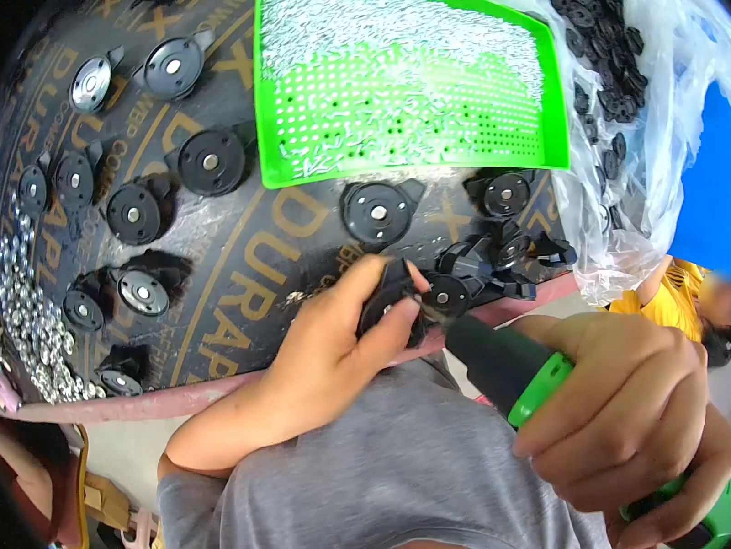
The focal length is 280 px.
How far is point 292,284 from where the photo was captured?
0.650 feet

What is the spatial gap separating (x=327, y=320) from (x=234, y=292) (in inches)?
3.30

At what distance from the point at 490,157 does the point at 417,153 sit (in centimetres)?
6.8

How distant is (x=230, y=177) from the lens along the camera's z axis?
150mm

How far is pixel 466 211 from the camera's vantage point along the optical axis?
0.22 meters

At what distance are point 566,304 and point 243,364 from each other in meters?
0.35

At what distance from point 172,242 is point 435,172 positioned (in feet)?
0.66

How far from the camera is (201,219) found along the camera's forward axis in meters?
0.17

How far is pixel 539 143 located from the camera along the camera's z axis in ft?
0.67

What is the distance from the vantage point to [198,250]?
0.558 ft

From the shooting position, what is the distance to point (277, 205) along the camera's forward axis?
17.8 centimetres

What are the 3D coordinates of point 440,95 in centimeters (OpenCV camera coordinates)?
(5.2, -12.9, 16.7)

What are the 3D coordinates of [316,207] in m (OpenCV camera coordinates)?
(-0.034, -0.045, 0.186)

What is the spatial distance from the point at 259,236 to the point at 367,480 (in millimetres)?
182

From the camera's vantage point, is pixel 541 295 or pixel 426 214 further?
pixel 541 295

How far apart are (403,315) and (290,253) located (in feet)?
0.29

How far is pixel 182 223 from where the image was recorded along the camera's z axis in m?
0.16

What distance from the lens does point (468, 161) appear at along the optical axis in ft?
0.63

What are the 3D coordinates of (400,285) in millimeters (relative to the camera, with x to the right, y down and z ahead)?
(20, 7, 164)
